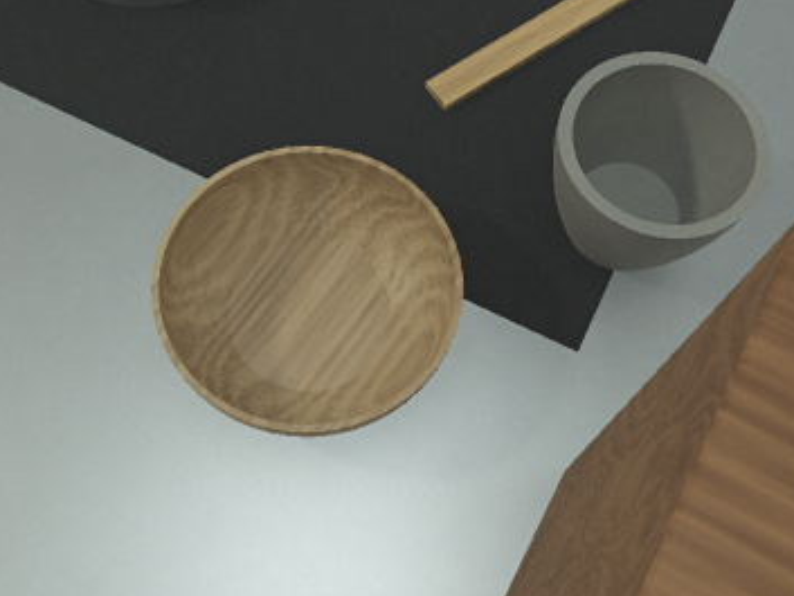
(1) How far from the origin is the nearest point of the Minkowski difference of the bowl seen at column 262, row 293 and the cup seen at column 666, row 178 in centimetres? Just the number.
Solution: 3.8
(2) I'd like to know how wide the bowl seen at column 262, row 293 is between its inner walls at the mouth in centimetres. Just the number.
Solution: 9.6
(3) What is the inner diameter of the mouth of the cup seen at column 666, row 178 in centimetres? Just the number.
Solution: 6.0
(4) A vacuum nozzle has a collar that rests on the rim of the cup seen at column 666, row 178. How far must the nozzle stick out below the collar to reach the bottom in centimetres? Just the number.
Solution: 4.7
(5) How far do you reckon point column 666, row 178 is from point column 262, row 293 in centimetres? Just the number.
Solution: 15.4
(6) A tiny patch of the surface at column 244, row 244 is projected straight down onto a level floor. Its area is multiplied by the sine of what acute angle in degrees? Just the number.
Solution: 56
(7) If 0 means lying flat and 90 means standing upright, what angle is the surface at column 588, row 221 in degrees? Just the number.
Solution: 82
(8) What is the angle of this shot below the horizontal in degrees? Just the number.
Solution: 67
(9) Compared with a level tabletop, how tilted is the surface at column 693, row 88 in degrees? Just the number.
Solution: 85
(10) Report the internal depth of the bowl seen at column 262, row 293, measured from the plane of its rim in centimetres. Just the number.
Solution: 2.8
